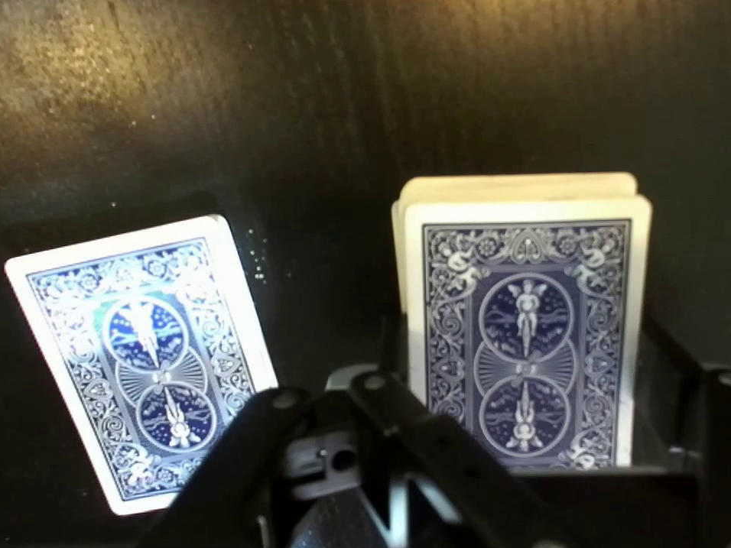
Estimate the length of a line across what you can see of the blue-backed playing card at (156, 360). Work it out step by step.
True size ≈ 6.6 cm
Edge pixels: (61, 391), (259, 327)
Size in pixels = √((259 − 61)² + (391 − 327)²) = 208 px
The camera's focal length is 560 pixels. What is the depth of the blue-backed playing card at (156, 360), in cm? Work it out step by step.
Distance from the camera = focal length × true size ÷ size in pixels = 560 × 6.6 ÷ 208 = 17.8 cm
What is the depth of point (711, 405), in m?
0.107
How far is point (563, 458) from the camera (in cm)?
16.0
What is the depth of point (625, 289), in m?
0.148
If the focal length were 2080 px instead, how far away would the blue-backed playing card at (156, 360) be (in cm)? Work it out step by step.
Distance from the camera = focal length × true size ÷ size in pixels = 2080 × 6.6 ÷ 208 = 66.0 cm
